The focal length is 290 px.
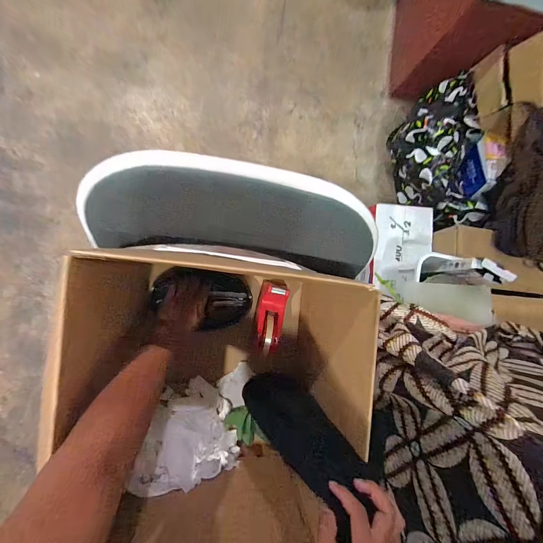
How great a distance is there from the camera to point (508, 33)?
2.884 feet

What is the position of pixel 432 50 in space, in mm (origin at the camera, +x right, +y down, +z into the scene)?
(605, -831, 1083)

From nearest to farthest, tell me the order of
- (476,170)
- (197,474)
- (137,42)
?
(197,474) → (476,170) → (137,42)

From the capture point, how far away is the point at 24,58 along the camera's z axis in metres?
1.078

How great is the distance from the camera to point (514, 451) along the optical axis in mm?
358

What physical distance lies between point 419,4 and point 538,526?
160.2 centimetres

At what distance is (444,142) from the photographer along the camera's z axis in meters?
1.019

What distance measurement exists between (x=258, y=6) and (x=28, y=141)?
1.056 metres

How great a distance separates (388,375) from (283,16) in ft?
4.767

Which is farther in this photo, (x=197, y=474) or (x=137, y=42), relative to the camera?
(x=137, y=42)

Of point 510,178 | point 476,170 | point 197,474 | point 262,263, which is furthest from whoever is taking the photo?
point 476,170

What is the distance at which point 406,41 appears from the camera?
1203 millimetres

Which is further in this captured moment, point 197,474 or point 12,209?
point 12,209

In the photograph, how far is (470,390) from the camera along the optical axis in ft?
1.323

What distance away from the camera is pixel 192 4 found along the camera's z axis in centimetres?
114.5

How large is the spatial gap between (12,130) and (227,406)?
4.078 ft

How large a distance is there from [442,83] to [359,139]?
33.6 centimetres

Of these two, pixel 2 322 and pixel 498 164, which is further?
pixel 2 322

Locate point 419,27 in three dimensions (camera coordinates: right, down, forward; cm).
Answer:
(58.3, -96.3, 113.3)

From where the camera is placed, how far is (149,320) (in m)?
0.617

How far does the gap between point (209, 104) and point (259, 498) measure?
50.53 inches

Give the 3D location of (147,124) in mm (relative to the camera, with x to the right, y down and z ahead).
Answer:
(-479, -571, 1115)

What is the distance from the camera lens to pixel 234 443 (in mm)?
681
